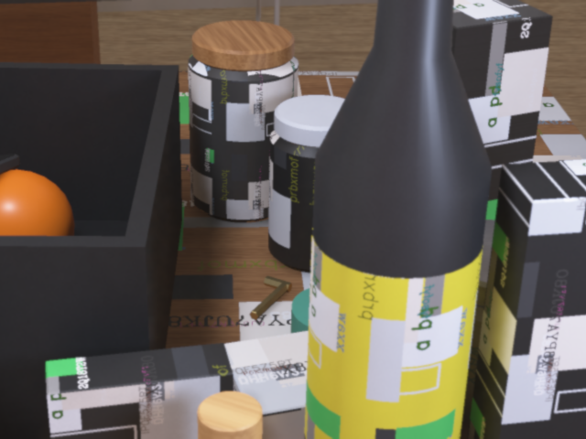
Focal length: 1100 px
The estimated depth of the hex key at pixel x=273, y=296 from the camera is 28.1 inches.
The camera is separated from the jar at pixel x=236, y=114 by 30.3 inches.
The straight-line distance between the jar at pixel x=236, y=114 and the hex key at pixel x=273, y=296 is 5.4 inches.
